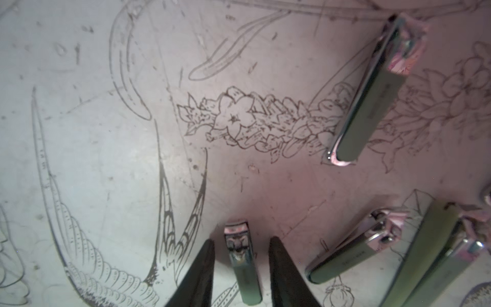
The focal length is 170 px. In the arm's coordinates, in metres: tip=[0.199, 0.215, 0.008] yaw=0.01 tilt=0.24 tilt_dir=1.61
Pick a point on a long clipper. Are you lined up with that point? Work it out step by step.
Long clipper: at (401, 44)
Going straight down, the gripper lands at: (242, 248)
Offset right in the picture ~ 0.056 m
Offset up in the picture ~ 0.090 m
Picture right, in the arm's axes = (cos(yaw), sin(yaw)) = (cos(0.01), sin(0.01)) = (1.000, 0.010)
Picture up, in the arm's axes = (-sin(yaw), cos(yaw)) = (-0.010, 1.000)
Move = offset right * picture right + offset up * picture up = 0.056 * (1.000, 0.010) + 0.090 * (-0.010, 1.000) = (0.055, 0.091) m
Goal = tip + move = (0.199, 0.215) + (0.055, 0.091) = (0.254, 0.306) m
Length of the move = sqrt(0.055**2 + 0.091**2) = 0.106 m
Lined up (within 0.02 m)? 0.106 >= 0.02, so no
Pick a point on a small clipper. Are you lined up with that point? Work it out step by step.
Small clipper: at (237, 234)
Going straight down, the gripper lands at: (242, 248)
Offset right in the picture ~ -0.003 m
Offset up in the picture ~ 0.011 m
Picture right, in the arm's axes = (cos(yaw), sin(yaw)) = (cos(0.01), sin(0.01)) = (1.000, 0.010)
Picture up, in the arm's axes = (-sin(yaw), cos(yaw)) = (-0.010, 1.000)
Move = offset right * picture right + offset up * picture up = -0.003 * (1.000, 0.010) + 0.011 * (-0.010, 1.000) = (-0.003, 0.011) m
Goal = tip + move = (0.199, 0.215) + (-0.003, 0.011) = (0.196, 0.226) m
Length of the move = sqrt((-0.003)**2 + 0.011**2) = 0.011 m
Lined up (within 0.02 m)? 0.011 < 0.02, so yes
